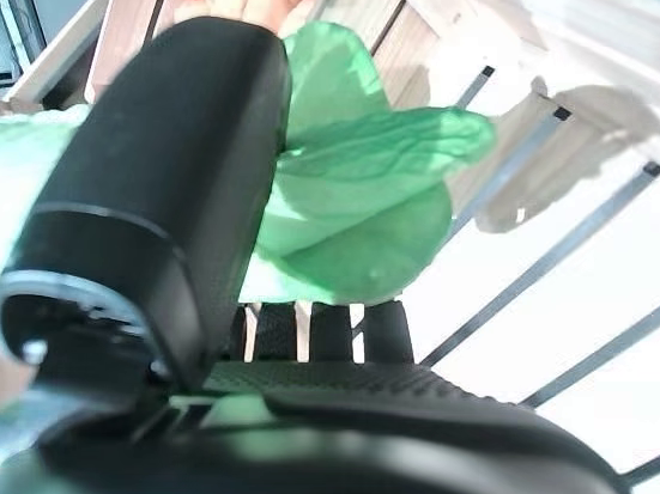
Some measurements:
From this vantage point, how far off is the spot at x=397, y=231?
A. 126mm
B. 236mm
A.
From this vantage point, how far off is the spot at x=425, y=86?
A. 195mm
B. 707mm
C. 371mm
C.
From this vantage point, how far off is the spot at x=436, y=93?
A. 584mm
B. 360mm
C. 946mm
B.
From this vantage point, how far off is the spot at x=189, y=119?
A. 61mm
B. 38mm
A.
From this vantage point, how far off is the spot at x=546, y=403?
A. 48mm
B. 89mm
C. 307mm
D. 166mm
C.
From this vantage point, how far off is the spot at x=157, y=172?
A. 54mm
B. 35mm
A.
